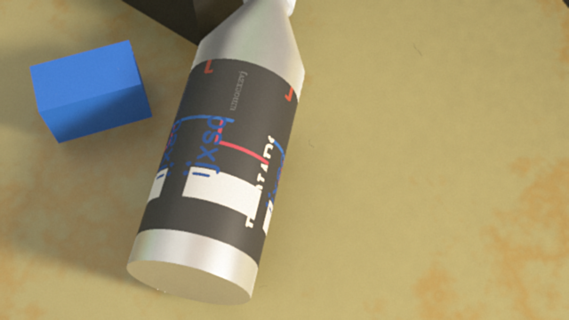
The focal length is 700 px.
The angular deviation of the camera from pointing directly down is 27 degrees.
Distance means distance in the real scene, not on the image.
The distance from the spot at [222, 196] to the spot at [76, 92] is 4.4 inches.
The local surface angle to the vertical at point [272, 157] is 29 degrees.
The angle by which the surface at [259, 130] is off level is 37 degrees.
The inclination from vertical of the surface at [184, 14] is 0 degrees.
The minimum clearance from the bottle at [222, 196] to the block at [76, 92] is 0.9 inches.
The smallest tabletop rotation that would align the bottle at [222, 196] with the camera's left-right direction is 78 degrees.
